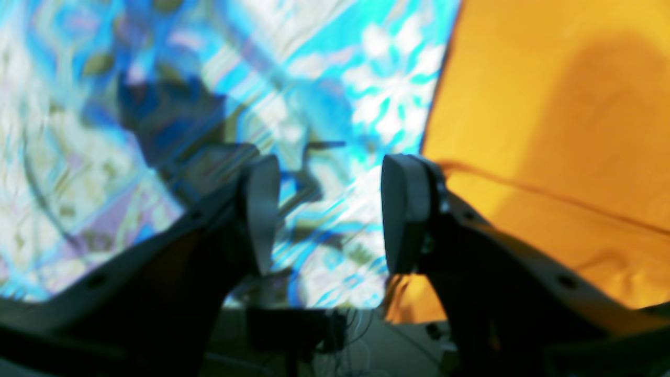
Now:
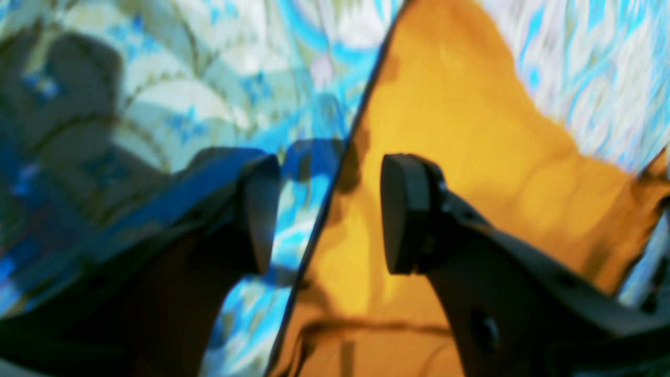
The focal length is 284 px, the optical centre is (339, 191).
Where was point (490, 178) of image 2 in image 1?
[647, 20]
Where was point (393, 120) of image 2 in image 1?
out of view
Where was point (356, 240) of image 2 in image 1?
[483, 85]
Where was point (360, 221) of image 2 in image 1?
[487, 63]
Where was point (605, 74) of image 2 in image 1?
out of view
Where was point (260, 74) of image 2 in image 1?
out of view
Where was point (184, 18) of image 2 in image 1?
out of view
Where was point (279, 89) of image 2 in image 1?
out of view
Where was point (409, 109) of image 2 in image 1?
out of view
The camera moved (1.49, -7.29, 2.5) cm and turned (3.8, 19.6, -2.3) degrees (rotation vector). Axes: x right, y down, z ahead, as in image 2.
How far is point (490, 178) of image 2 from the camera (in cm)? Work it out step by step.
Match in image 1: (647, 20)
Lens distortion: too large to triangulate
Depth ≈ 19.4 cm
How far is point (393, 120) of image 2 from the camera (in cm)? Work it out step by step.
Match in image 1: out of view, so can't triangulate
Depth ≈ 14.2 cm
